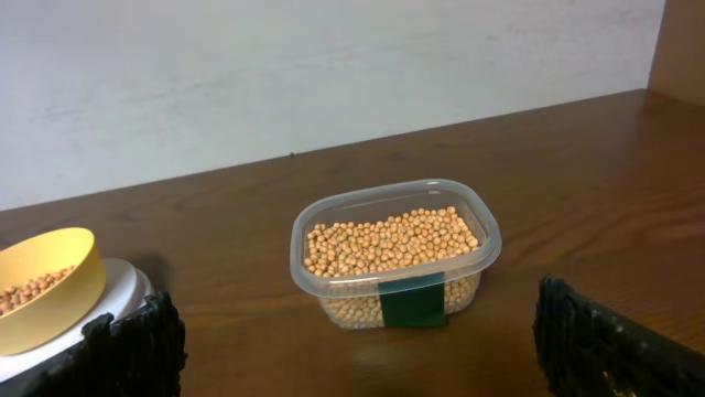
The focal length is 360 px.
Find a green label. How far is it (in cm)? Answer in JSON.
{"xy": [412, 307], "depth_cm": 26.5}
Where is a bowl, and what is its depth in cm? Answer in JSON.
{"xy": [62, 248], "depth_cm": 34.1}
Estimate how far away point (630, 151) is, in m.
0.46
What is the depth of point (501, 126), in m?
0.58
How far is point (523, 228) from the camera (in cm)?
36.6
